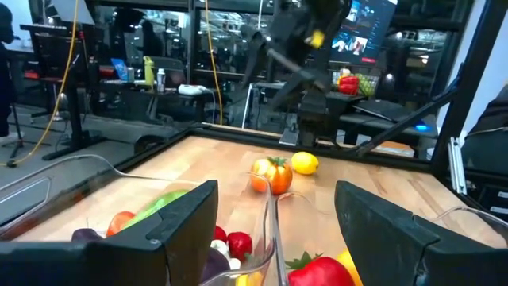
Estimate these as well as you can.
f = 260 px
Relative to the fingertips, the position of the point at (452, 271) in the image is lower.
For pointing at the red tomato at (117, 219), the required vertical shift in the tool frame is down.
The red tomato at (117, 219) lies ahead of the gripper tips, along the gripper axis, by 16.4 centimeters.
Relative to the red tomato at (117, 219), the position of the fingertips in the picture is higher.
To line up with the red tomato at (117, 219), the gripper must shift left.
